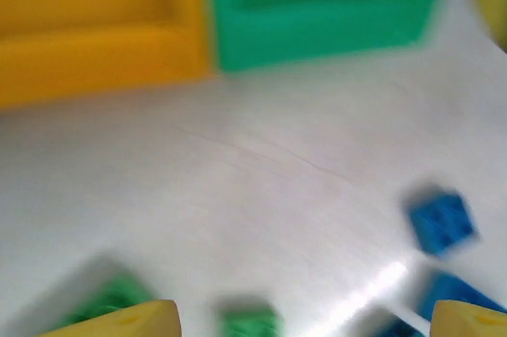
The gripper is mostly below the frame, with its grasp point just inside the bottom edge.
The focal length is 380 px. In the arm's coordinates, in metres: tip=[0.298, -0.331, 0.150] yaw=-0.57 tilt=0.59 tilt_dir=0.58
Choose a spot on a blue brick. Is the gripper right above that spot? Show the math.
Blue brick: pixel (448, 287)
Going straight down, the gripper lands at: (244, 257)
Offset right in the image: about 0.123 m
Offset up in the image: about -0.021 m
Image right, in the arm's axes = (cos(yaw), sin(yaw)) = (cos(-0.57), sin(-0.57)) = (0.842, -0.540)
Image up, in the arm's axes = (-sin(yaw), cos(yaw)) = (0.540, 0.842)
Move = offset right * image right + offset up * image up = 0.123 * (0.842, -0.540) + (-0.021) * (0.540, 0.842) = (0.092, -0.084) m
Goal = tip + move = (0.298, -0.331) + (0.092, -0.084) = (0.390, -0.415) m
Length of the move = sqrt(0.092^2 + (-0.084)^2) = 0.125 m
Lined up (within 0.02 m)? 0.125 >= 0.02, so no
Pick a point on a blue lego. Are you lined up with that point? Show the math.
Blue lego: pixel (441, 222)
Going straight down, the gripper lands at: (244, 257)
Offset right in the image: about 0.115 m
Offset up in the image: about 0.018 m
Image right, in the arm's axes = (cos(yaw), sin(yaw)) = (cos(-0.57), sin(-0.57)) = (0.842, -0.540)
Image up, in the arm's axes = (-sin(yaw), cos(yaw)) = (0.540, 0.842)
Move = offset right * image right + offset up * image up = 0.115 * (0.842, -0.540) + 0.018 * (0.540, 0.842) = (0.107, -0.047) m
Goal = tip + move = (0.298, -0.331) + (0.107, -0.047) = (0.405, -0.378) m
Length of the move = sqrt(0.107^2 + (-0.047)^2) = 0.117 m
Lined up (within 0.02 m)? 0.117 >= 0.02, so no
